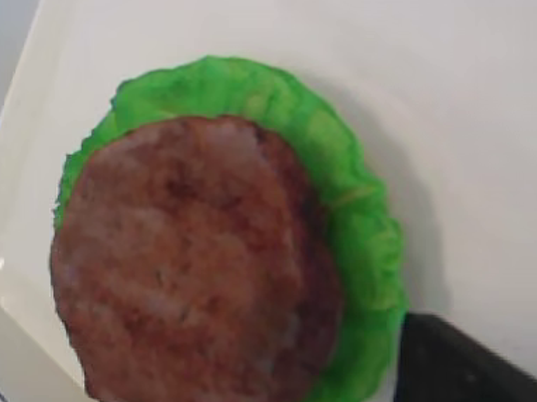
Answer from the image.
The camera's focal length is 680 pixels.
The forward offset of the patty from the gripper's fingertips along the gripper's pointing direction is 5cm.
